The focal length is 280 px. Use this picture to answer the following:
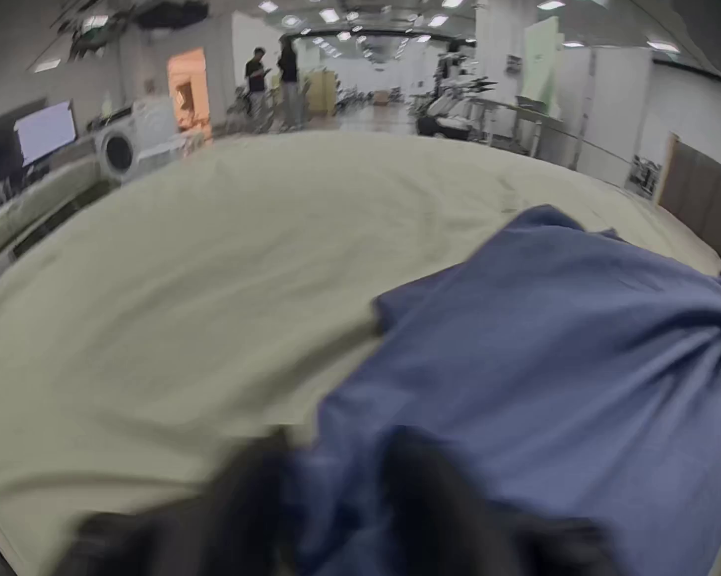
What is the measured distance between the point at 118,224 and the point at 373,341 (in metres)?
0.417

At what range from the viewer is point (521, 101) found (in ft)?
8.914

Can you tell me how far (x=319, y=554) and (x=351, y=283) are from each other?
0.512ft

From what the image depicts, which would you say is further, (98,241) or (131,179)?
(131,179)

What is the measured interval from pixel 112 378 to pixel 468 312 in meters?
0.226

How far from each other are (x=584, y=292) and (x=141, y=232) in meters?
0.466

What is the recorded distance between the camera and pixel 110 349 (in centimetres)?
13.1

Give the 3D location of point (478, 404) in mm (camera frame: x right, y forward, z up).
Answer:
(64, 135, -62)

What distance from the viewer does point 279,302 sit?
171 millimetres

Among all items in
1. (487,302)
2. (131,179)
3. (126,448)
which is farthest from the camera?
(131,179)

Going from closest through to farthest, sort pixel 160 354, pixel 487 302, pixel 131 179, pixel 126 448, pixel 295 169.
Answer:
pixel 126 448 → pixel 160 354 → pixel 487 302 → pixel 295 169 → pixel 131 179

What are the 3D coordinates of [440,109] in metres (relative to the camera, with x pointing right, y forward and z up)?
(1.121, 3.320, 2.471)

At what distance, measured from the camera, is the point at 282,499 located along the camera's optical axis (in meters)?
0.091

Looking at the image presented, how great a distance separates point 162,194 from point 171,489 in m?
0.490

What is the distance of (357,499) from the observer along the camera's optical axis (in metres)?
0.099

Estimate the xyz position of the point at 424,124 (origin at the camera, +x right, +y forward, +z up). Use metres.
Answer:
(0.886, 3.415, 2.241)

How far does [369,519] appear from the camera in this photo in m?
0.093

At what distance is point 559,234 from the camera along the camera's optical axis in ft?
0.737

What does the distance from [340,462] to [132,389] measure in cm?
11.7

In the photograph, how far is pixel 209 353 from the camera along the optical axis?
136mm

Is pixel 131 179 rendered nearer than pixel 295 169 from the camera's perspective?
No

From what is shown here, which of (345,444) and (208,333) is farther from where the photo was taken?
(208,333)

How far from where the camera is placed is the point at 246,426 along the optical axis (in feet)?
0.352
